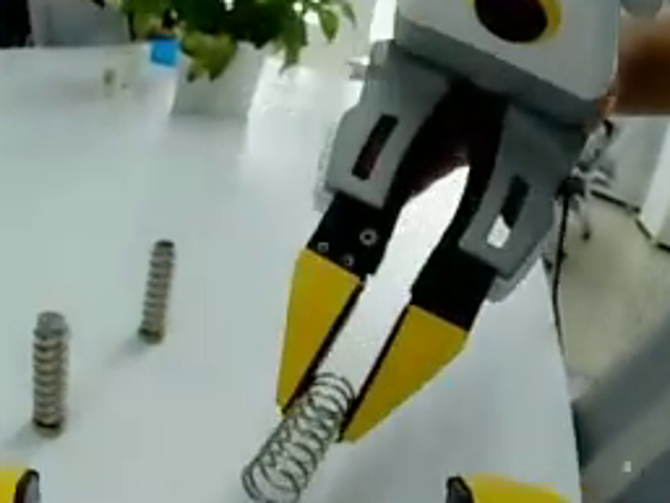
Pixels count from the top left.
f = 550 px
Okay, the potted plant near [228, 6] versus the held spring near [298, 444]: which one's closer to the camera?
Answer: Closer: the held spring
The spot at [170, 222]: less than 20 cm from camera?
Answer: no
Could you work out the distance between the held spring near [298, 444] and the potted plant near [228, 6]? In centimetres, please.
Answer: Straight line: 76.4 cm.
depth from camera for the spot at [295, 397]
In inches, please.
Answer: It's about 6.4 in away.
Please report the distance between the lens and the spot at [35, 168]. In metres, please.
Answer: Depth: 0.470 m.
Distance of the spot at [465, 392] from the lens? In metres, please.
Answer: About 0.327 m.
